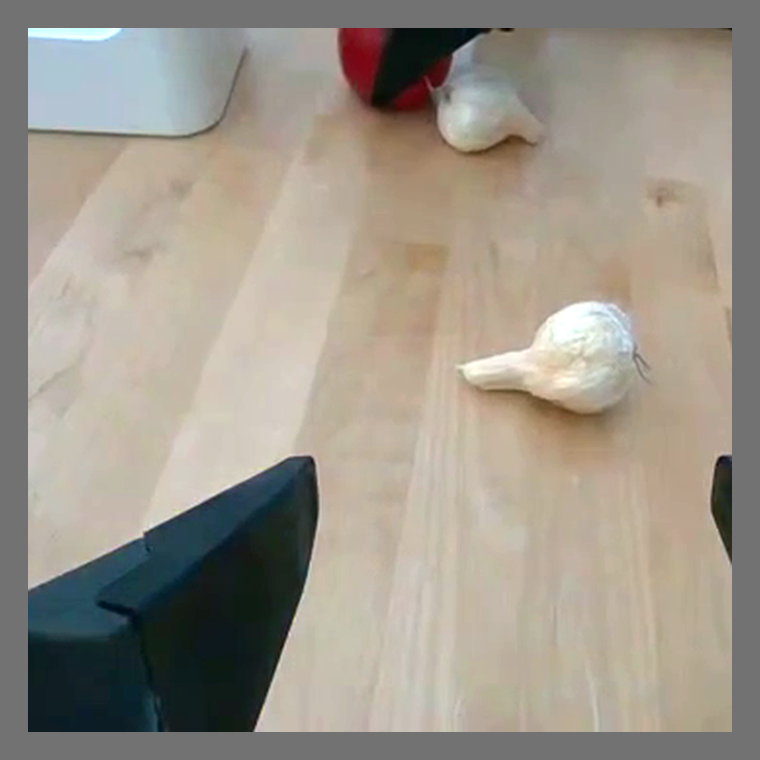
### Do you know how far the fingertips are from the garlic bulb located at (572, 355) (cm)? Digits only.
14.2

